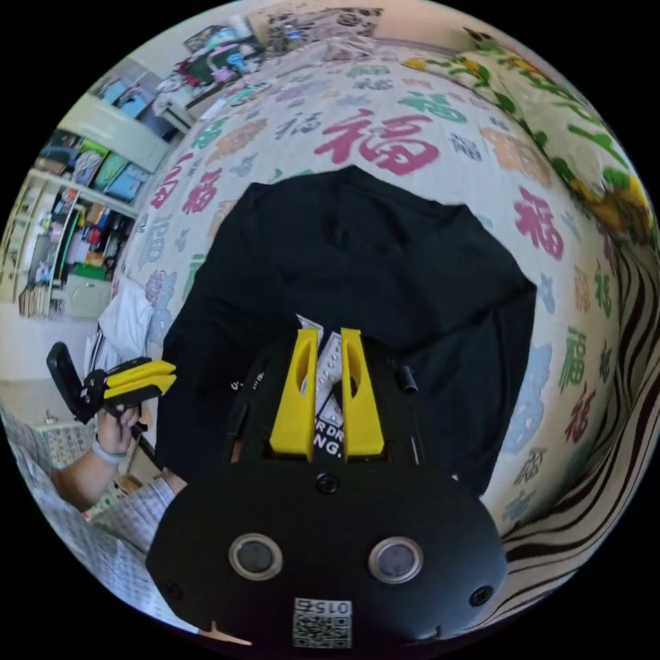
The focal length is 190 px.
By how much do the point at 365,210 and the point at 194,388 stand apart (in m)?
0.401

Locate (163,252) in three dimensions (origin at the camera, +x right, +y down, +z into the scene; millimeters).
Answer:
(-409, -204, 347)

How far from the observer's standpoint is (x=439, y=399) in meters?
0.200

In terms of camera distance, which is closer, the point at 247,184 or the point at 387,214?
the point at 387,214

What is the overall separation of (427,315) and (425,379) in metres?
0.074

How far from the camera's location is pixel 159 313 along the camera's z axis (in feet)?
1.103

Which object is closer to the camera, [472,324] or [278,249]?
[472,324]

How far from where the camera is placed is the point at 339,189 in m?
0.233

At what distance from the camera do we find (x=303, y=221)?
0.246 metres

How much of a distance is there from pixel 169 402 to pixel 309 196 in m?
0.481

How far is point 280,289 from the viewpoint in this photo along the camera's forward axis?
25.2cm

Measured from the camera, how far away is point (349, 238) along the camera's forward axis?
0.756ft

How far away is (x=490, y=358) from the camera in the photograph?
0.190 metres

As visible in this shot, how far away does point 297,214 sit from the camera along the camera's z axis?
0.248 metres

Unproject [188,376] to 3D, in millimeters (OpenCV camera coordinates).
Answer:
(-258, 76, 296)

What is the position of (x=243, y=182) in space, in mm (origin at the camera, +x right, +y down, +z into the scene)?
(-165, -296, 284)

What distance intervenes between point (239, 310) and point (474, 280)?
32.4 cm

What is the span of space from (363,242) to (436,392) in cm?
20.5

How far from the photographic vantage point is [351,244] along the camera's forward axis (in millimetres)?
229

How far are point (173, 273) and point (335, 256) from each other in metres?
0.361
